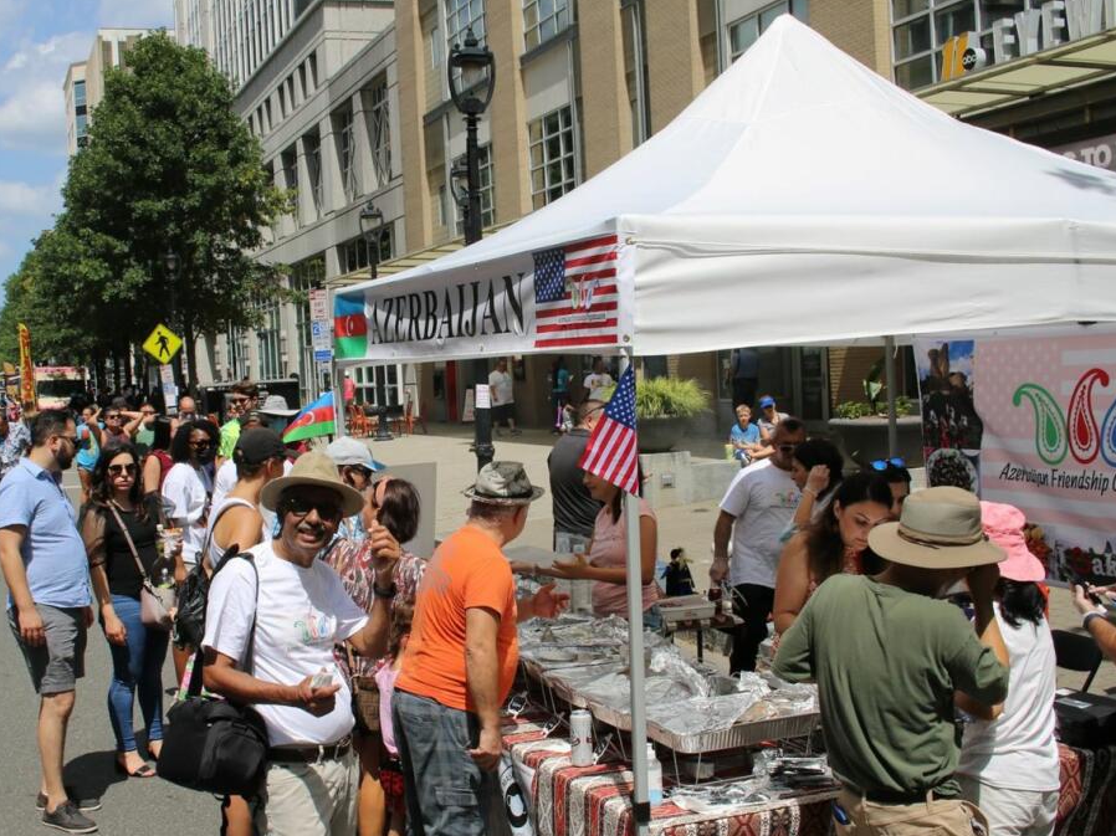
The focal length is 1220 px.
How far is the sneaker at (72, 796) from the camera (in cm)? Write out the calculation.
Edge pixels: (36, 796), (101, 800)
Actual size across the view ≈ 33.1 cm
Apparent size = √((101 - 36)² + (800 - 796)²) = 65 px
Distance = focal length · actual size / apparent size = 1220 · 33.1 / 65 = 621.3 cm
